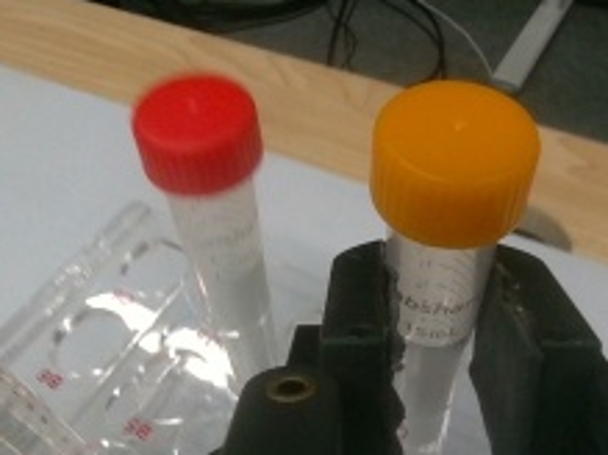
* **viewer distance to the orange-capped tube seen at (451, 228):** 6.2 centimeters
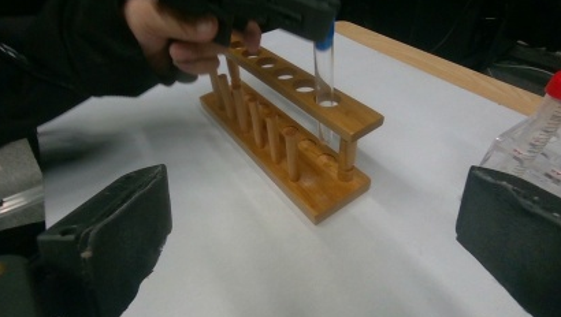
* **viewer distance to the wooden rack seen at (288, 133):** 25.1 centimeters
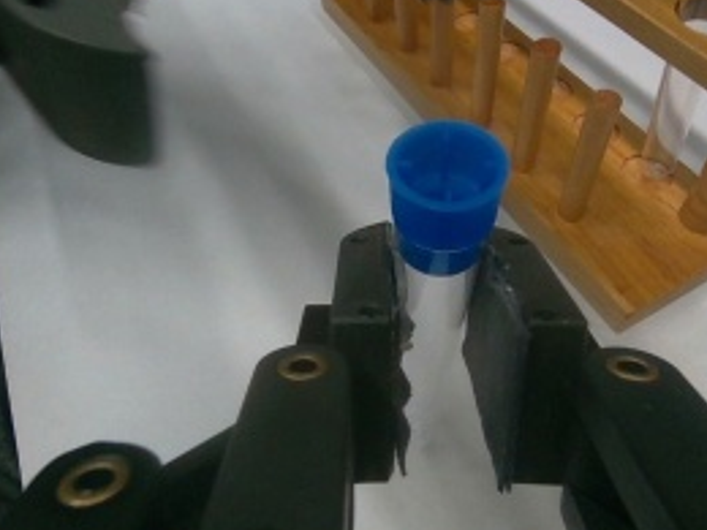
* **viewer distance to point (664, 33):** 17.3 centimeters
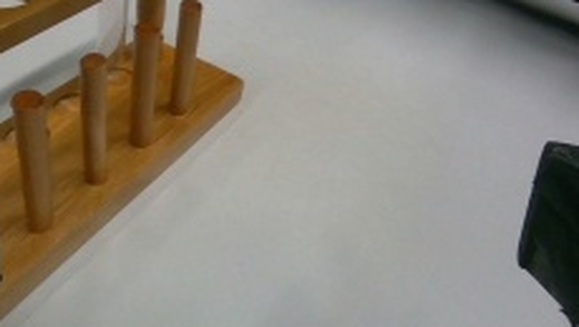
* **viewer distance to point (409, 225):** 25.8 centimeters
